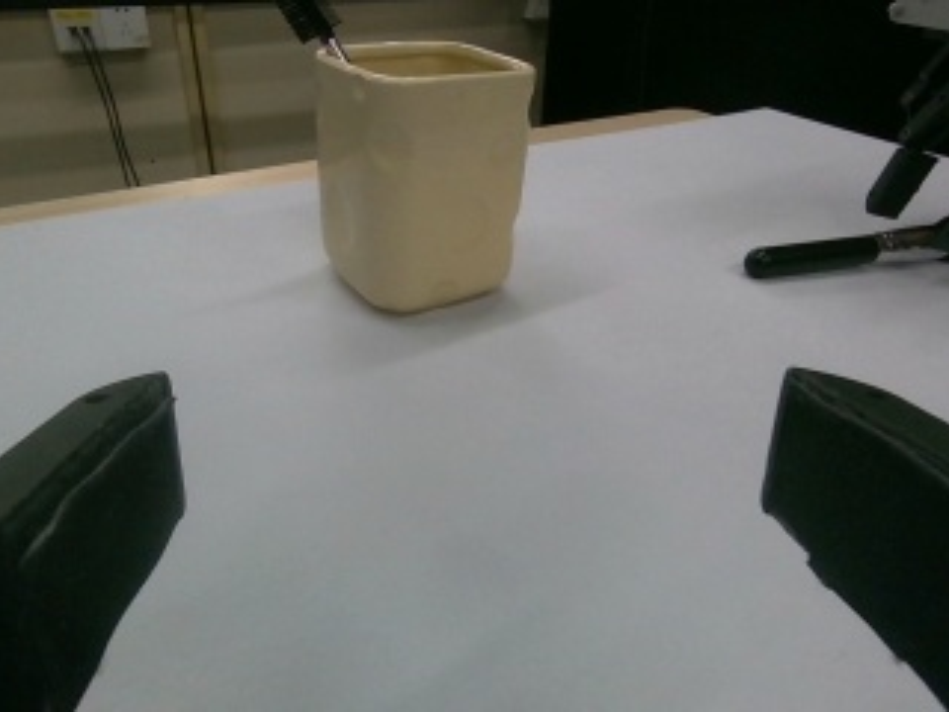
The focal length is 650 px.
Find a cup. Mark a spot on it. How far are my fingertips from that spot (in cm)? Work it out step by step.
Where the fingertips would meet: pixel (465, 398), depth ≈ 11.4 cm
Cup: pixel (425, 129), depth ≈ 25.7 cm
Ahead = object depth − fingertip depth = 25.7 − 11.4 = 14.3 cm
Right of the fingertips ≈ -0.4 cm
Down from the fingertips ≈ -9.8 cm
Distance = √(ahead² + right² + down²) = √(14.3² + (-0.4)² + (-9.8)²) = 17.3 cm
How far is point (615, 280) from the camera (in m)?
0.350
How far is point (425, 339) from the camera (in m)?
0.297
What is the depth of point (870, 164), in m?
0.525
